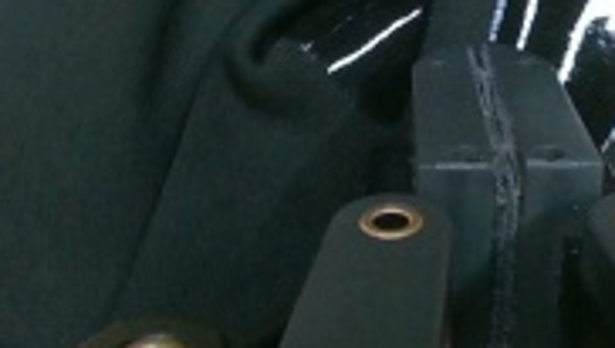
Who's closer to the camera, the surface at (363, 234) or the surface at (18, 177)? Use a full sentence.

Of the surface at (363, 234) and the surface at (18, 177), the lower depth value goes to the surface at (363, 234).

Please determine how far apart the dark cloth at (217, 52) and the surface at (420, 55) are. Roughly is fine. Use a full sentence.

Going straight from the dark cloth at (217, 52) to the surface at (420, 55) covers 4 cm.

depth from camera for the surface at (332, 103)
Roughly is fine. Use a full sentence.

Looking through the camera, the surface at (332, 103) is about 13 cm away.

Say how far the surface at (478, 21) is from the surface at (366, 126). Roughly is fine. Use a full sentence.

Measured in 3D, the distance from the surface at (478, 21) to the surface at (366, 126) is 3 cm.

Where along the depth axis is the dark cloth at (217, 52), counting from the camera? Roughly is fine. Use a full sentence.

By my estimate, the dark cloth at (217, 52) is 13 cm from the camera.

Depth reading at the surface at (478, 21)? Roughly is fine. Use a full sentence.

The estimated depth of the surface at (478, 21) from the camera is 13 cm.

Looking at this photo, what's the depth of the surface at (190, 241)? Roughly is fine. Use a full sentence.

The distance from the camera to the surface at (190, 241) is 13 cm.

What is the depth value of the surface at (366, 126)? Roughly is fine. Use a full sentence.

The estimated depth of the surface at (366, 126) from the camera is 12 cm.

